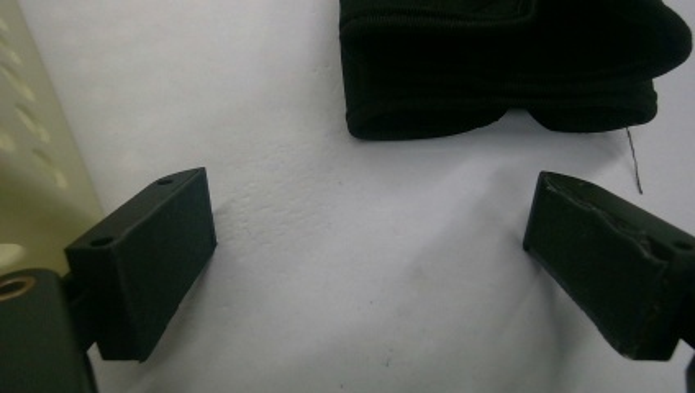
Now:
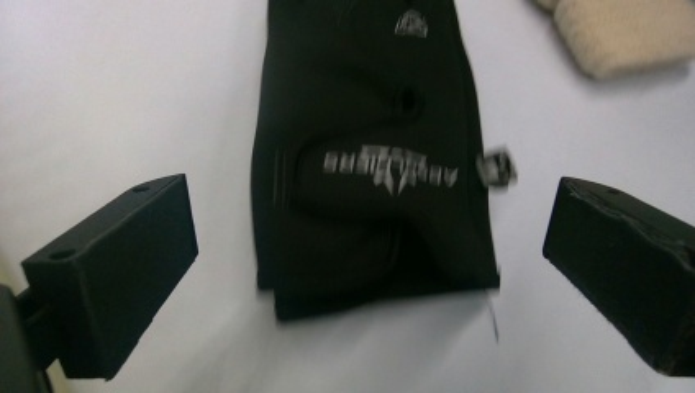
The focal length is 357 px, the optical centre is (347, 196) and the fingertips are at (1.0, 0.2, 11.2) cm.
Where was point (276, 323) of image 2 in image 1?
[351, 139]
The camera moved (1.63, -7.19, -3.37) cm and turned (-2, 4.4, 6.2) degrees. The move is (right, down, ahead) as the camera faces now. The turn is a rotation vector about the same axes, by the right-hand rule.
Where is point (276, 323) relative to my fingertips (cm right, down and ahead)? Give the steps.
In image 1: (351, 139)
Lens distortion: small
Without the rotation = (351, 139) rotated by (2, -4.4, -6.2) degrees = (317, 127)
Disparity in y = 127 - 323 = -196 px
Pixels from centre = 127 - 196 = -69 px
Depth = (focal length * move down - pixels from centre * move ahead) / disparity = (357 * (-7.19) - (-69) * (-3.37)) / (-196) = (-2566.83 - 232.53) / (-196) = -2799.36 / (-196) = 14.3 cm
Right of the camera = (x - centre x) * depth / focal length = (276 - 347) * 14.3 / 357 = -2.8 cm
Down from the camera = (y - centre y) * depth / focal length = (323 - 196) * 14.3 / 357 = 5.1 cm
From the fingertips = (right, down, depth) - fingertips = (-2.8, 5.1, 14.3) - (1.0, 0.2, 11.2) = (-3.8, 4.9, 3.1) cm
Would closing now pinch that exact spot? no
